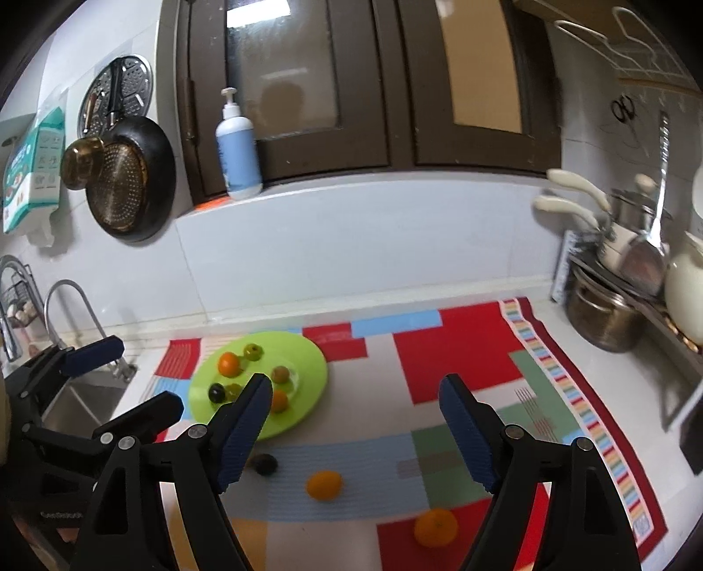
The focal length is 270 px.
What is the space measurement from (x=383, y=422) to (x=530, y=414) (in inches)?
7.70

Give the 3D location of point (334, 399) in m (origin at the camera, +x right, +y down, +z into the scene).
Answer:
(-0.028, 0.130, 0.345)

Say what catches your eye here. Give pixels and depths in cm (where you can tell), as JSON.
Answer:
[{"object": "green plate", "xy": [306, 373], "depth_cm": 37.4}, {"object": "steel pot", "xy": [602, 316]}]

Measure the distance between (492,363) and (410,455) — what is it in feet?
0.63

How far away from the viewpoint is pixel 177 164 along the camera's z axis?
1.123ft

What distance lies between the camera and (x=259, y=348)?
415 mm

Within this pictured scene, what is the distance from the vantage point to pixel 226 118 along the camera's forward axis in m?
0.30

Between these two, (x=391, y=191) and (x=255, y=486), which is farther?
(x=391, y=191)

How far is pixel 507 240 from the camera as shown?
0.42m

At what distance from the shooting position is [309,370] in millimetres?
378

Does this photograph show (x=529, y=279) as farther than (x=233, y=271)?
Yes

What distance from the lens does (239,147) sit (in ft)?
1.06

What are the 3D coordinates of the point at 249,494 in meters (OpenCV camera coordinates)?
(-0.117, 0.212, 0.226)

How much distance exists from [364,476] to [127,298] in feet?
1.81

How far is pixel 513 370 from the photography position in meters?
0.35

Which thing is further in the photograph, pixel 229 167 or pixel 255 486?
pixel 229 167

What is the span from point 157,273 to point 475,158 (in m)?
0.62

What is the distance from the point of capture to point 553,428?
246mm
